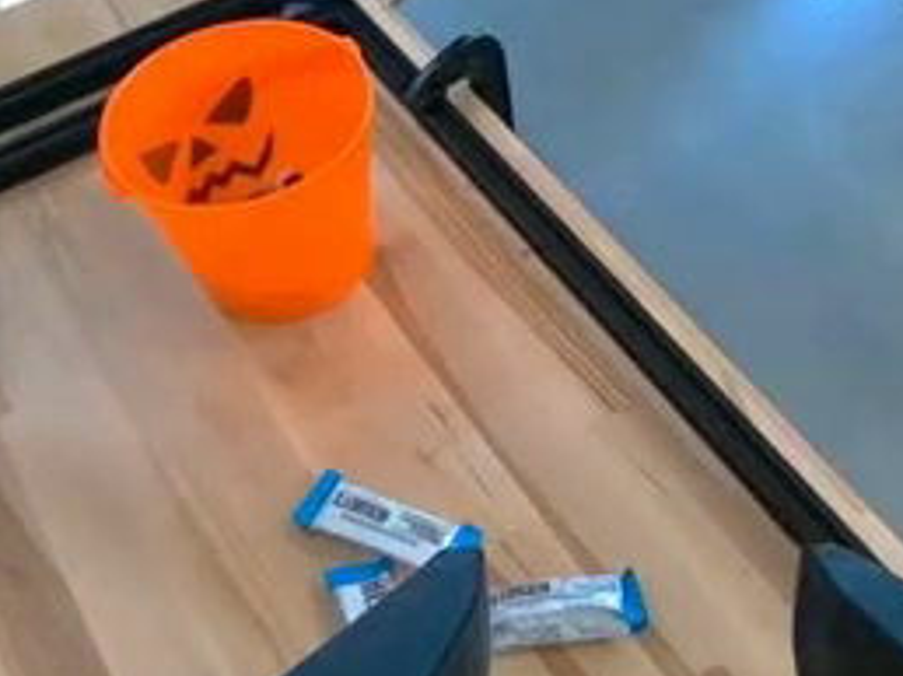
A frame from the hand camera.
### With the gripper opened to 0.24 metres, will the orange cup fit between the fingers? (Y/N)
Y

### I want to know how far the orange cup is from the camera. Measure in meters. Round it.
0.68 metres

